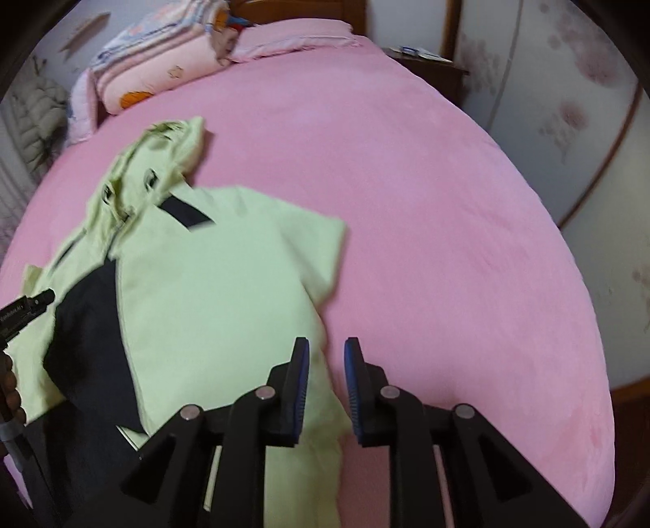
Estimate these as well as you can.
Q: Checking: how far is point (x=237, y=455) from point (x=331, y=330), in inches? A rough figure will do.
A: 6
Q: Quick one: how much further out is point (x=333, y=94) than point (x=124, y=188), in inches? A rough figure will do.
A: 6
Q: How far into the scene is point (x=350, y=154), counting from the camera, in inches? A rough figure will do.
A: 12
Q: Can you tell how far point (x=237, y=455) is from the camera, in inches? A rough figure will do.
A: 2
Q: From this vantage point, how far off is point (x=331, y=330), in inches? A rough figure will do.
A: 8
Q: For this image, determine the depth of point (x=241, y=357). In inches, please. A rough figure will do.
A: 7
